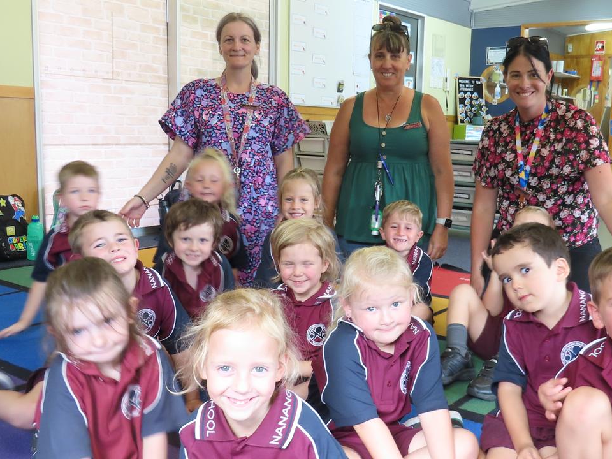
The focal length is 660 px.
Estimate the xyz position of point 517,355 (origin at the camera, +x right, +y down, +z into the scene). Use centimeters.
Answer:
(54, 32, 167)

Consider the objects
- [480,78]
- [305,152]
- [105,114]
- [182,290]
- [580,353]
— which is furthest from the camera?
[480,78]

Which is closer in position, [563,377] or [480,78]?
[563,377]

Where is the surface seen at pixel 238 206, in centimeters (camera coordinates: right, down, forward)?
(-28, -9, 274)

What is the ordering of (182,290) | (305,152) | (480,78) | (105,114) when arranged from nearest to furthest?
1. (182,290)
2. (105,114)
3. (305,152)
4. (480,78)

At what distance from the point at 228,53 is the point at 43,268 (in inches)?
42.7

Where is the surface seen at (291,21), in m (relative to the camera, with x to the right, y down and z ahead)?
(-0.15, -2.16, 6.83)

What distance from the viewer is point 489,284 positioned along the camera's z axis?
7.89ft

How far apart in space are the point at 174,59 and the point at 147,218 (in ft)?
4.66

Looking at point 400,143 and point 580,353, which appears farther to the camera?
point 400,143

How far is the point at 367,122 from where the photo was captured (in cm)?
273

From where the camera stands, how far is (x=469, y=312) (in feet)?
8.17

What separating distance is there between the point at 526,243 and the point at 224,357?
0.86 meters

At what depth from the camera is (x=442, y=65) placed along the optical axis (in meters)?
8.96

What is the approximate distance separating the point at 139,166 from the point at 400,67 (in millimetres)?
3667

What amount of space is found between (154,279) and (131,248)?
13 cm

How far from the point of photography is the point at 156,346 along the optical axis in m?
1.57

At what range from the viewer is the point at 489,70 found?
793 cm

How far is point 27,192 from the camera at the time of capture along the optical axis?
5.02 meters

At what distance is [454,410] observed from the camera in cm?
222

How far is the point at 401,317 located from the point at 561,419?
418 mm

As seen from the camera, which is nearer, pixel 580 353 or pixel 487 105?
pixel 580 353

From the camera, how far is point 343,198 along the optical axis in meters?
2.82
